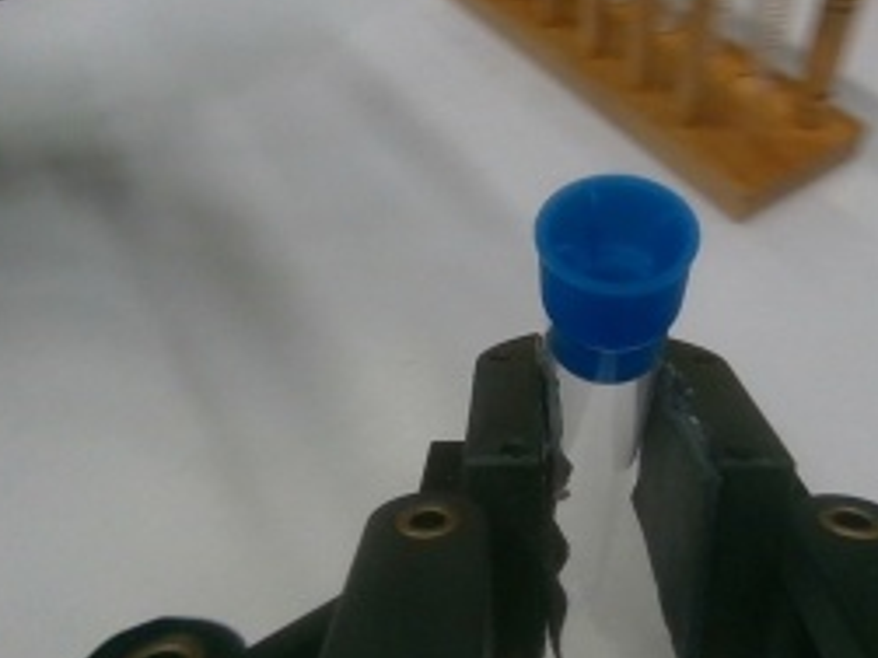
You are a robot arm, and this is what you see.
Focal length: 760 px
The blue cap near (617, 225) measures 1.2 cm across.
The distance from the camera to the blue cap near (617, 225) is 6.8 cm.
